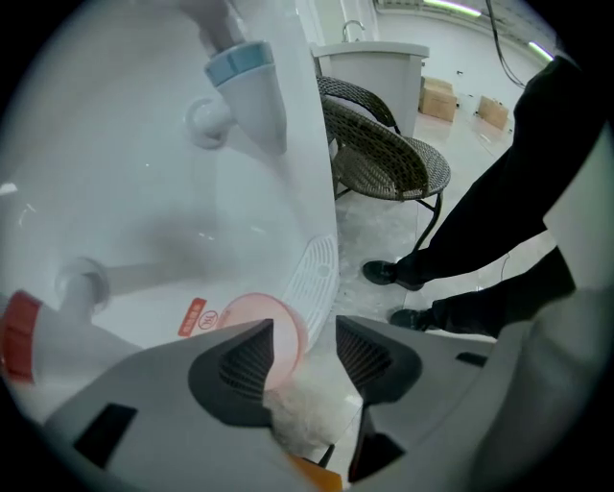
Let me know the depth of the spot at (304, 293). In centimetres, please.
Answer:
The camera is 20.7cm from the spot at (304, 293).
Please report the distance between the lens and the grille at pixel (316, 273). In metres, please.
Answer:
It's about 0.218m away.
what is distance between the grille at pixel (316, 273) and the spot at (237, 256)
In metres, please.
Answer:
The distance is about 0.132m.
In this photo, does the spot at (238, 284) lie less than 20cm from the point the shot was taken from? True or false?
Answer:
True.
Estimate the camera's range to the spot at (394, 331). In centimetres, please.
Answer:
Somewhere near 6.4cm.
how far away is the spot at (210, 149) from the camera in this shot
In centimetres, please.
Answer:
6.6cm or so.
